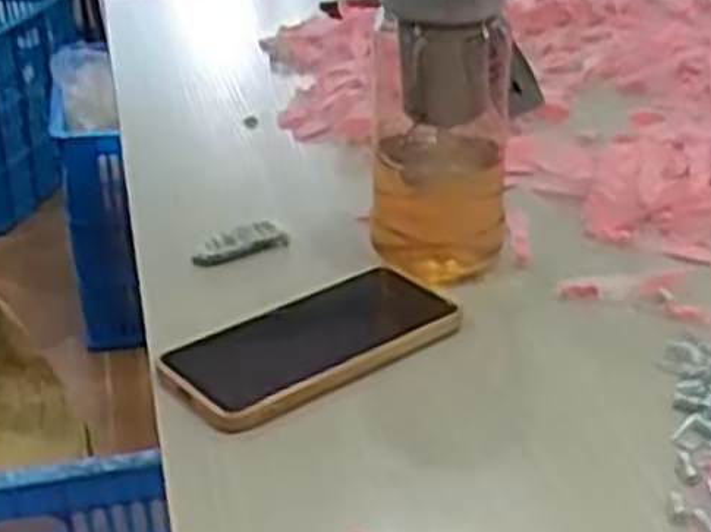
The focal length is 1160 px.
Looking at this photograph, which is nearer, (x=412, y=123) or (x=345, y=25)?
(x=412, y=123)

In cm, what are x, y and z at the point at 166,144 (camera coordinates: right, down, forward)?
(-15.1, -9.8, 95.1)

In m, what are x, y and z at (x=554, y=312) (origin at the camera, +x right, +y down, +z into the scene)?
(0.114, 0.027, 0.658)

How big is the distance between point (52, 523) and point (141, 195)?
0.330 m

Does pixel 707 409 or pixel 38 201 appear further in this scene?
pixel 38 201

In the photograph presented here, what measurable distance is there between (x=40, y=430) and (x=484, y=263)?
3.210ft

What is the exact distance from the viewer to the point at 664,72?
0.978m

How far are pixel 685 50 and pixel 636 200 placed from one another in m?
0.308

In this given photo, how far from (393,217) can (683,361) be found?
19.2 centimetres

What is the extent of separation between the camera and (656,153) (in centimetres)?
79.9

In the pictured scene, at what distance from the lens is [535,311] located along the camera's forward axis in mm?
661

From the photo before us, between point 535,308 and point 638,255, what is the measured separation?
9.3cm

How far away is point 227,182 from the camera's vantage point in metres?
0.934

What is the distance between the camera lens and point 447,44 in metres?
0.643

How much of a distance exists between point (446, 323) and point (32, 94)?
1.811 m

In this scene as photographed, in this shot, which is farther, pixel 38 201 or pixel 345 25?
pixel 38 201

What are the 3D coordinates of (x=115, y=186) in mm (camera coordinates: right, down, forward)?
(-363, -120, 1801)

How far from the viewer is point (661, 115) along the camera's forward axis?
3.009ft

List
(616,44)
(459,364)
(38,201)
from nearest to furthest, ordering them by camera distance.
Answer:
(459,364), (616,44), (38,201)

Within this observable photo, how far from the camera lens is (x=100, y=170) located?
177.7cm

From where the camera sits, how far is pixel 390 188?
680 millimetres

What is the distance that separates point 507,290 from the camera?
0.679 metres

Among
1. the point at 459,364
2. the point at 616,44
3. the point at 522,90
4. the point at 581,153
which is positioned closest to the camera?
the point at 459,364
